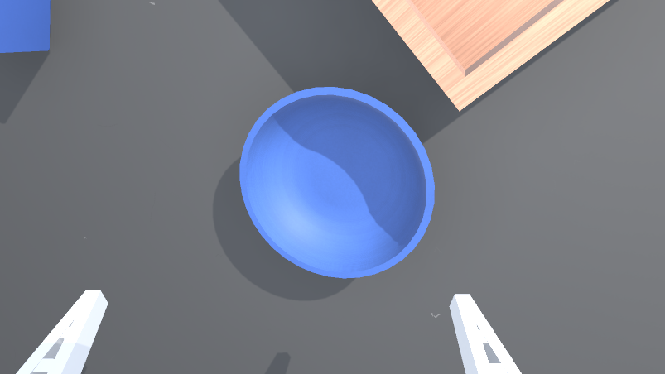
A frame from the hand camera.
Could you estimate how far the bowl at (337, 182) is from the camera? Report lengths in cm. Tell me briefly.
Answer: Estimated at 19.6 cm.
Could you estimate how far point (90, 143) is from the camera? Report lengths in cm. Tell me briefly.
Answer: Estimated at 24.2 cm.
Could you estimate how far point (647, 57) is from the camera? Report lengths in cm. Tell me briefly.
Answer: Estimated at 14.6 cm.
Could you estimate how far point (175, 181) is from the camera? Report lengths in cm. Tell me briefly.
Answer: Estimated at 23.2 cm.
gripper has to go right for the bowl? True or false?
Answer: True.
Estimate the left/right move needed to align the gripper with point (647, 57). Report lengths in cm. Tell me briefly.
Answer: About 12.6 cm to the right.
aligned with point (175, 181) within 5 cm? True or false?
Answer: False.
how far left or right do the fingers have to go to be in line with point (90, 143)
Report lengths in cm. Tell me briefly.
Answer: 11.9 cm to the left, more or less.
